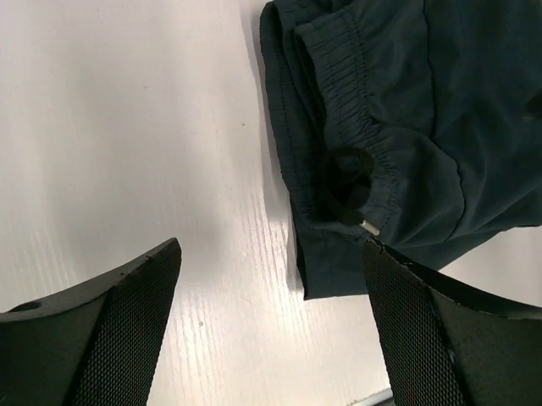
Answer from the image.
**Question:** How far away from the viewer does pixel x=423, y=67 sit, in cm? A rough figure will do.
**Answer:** approx. 27 centimetres

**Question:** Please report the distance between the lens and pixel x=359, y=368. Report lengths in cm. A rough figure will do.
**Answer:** approx. 27 centimetres

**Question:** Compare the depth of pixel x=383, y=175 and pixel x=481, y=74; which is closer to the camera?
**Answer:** pixel x=383, y=175

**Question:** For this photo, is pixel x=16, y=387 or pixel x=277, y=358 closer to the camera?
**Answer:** pixel x=16, y=387

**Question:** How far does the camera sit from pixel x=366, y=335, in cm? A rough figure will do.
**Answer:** approx. 27 centimetres

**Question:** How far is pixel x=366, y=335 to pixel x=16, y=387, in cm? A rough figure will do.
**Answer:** approx. 26 centimetres

